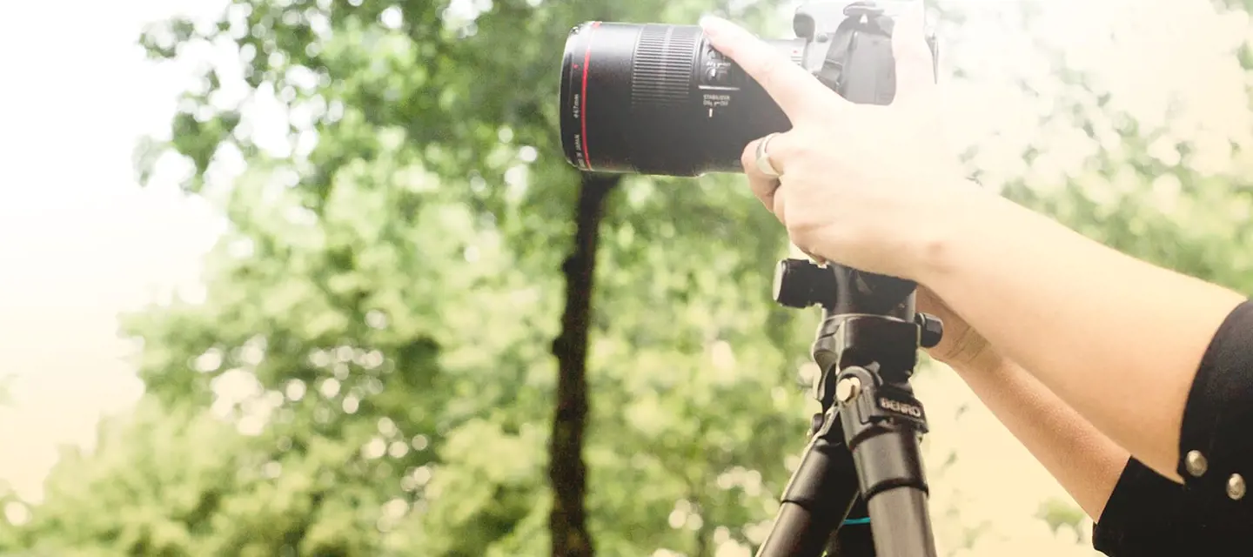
Query: How long is the black camera lens @ (660, 102) from one end to the other? Tell me briefly.
Result: 12.3 cm or so.
Query: Need the closer of the tripod head @ (856, 306) and the black camera lens @ (660, 102) to the camera. Tell me briefly.
Result: Looks like the tripod head.
Query: In this image, is the black camera lens @ (660, 102) narrower than 20 cm?
Result: Yes.
Query: Sanity check: how long is the red ring on lens @ (586, 97) really? Tell me briefly.
Result: I'd put the red ring on lens @ (586, 97) at 8.3 cm.
Query: Before the grasp: does the tripod head @ (856, 306) fit within a 10 cm grip aperture?
Result: Yes.
